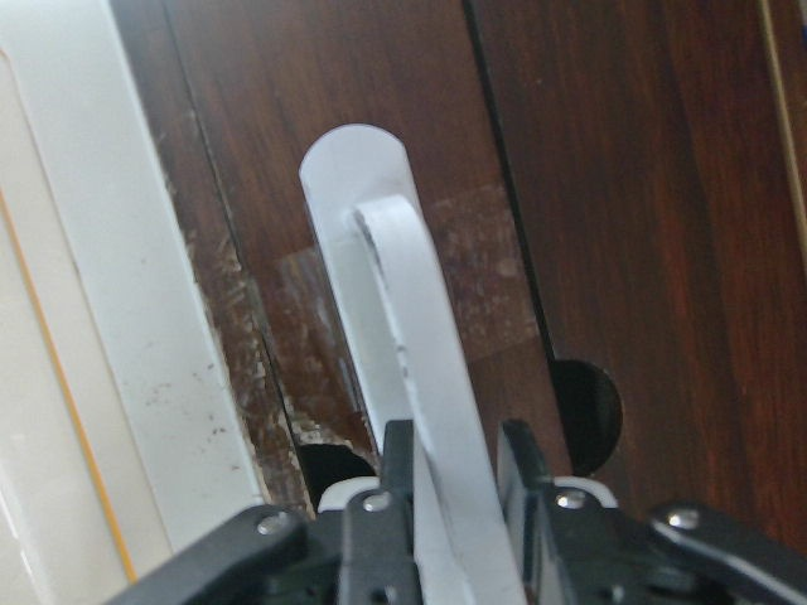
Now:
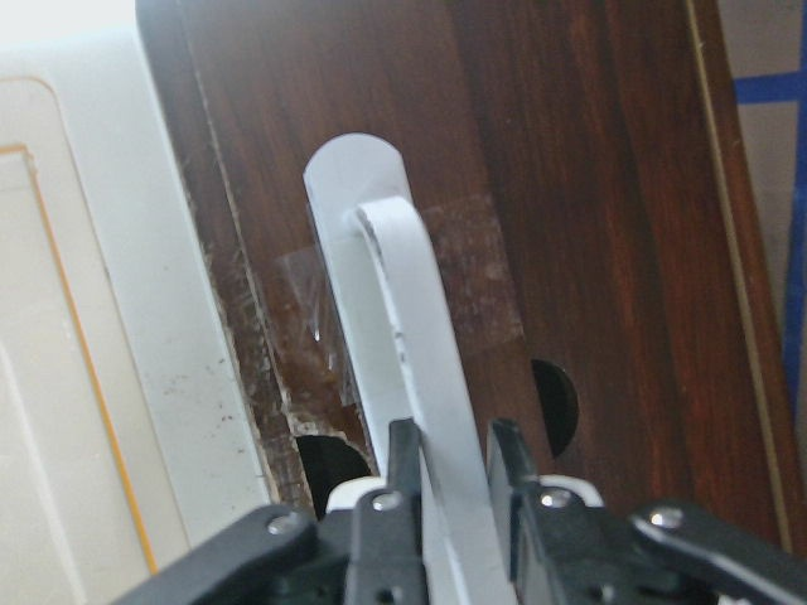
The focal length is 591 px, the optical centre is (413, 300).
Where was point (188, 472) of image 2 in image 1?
[176, 491]
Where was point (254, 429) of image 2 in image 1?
[248, 444]
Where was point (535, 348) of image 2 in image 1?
[570, 346]
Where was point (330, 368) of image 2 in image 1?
[334, 375]
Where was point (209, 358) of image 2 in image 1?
[196, 363]
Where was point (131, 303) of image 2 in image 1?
[105, 301]
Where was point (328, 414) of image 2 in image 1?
[333, 422]
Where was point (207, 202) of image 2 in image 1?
[187, 184]
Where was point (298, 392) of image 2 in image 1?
[300, 400]
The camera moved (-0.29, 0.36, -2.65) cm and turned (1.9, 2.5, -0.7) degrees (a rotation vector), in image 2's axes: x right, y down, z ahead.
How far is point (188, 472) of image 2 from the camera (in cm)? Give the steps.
Same point in image 1: (176, 491)
Lens distortion: small
With the camera's turn undone = (176, 491) rotated by (-1.9, -2.5, 0.7) degrees = (140, 514)
Disparity in x = 140 - 188 = -48 px
Pixels from centre = 140 - 413 = -273 px
Depth = (focal length * move right - pixels from centre * move ahead) / disparity = (591 * (-0.29) - (-273) * (-2.65)) / (-48) = (-171.39 - 723.45) / (-48) = -894.84 / (-48) = 18.6 cm
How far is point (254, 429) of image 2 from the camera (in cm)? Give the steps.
Same point in image 1: (248, 444)
Lens distortion: small
With the camera's turn undone = (248, 444) rotated by (-1.9, -2.5, 0.7) degrees = (216, 465)
Disparity in x = 216 - 254 = -38 px
Pixels from centre = 216 - 413 = -197 px
Depth = (focal length * move right - pixels from centre * move ahead) / disparity = (591 * (-0.29) - (-197) * (-2.65)) / (-38) = (-171.39 - 522.05) / (-38) = -693.44 / (-38) = 18.2 cm
